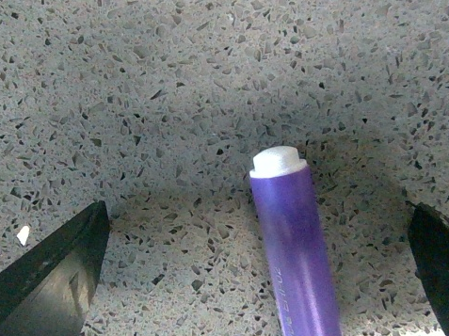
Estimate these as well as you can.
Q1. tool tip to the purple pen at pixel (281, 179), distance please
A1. Approximately 1.7cm.

